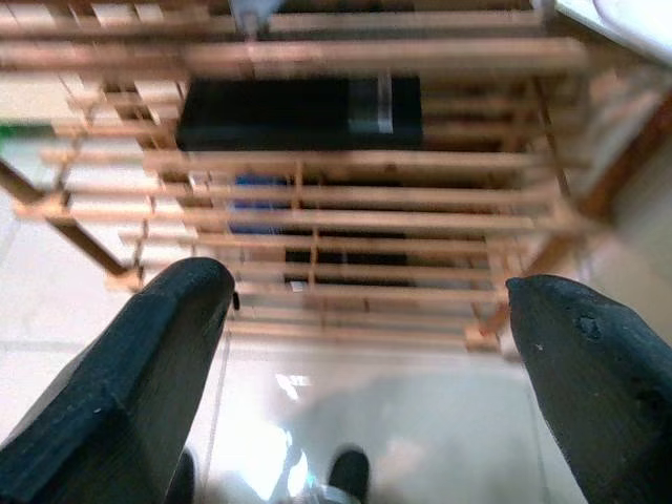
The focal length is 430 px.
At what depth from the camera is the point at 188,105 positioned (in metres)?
0.46

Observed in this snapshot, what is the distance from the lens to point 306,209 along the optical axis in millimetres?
437

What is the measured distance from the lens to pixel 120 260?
602 mm

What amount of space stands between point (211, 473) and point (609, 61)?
736 mm

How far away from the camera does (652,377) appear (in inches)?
2.39

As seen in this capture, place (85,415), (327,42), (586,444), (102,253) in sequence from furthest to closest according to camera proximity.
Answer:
1. (102,253)
2. (327,42)
3. (586,444)
4. (85,415)

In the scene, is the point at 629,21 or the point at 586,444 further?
the point at 629,21

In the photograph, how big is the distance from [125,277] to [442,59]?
1.738ft

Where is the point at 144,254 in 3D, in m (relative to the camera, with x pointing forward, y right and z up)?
(0.646, -0.289, -0.010)

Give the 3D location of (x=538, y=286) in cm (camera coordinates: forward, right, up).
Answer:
(8.7, 4.2, -0.8)

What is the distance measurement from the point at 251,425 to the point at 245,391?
0.194 ft

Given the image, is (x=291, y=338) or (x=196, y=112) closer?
(x=196, y=112)

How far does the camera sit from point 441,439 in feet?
2.25

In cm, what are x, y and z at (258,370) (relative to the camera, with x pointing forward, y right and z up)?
(76.2, -13.6, -21.9)

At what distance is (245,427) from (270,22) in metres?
0.64

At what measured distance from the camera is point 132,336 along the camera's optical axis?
0.06m

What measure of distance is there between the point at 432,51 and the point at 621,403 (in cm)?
23.2

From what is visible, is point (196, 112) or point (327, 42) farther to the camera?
point (196, 112)

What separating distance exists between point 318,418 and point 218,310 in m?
0.68

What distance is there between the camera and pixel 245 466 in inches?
27.02

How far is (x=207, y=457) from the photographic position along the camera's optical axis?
69.7 cm

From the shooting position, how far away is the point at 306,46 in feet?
0.83

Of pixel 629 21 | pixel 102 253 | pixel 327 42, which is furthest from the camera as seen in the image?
pixel 102 253
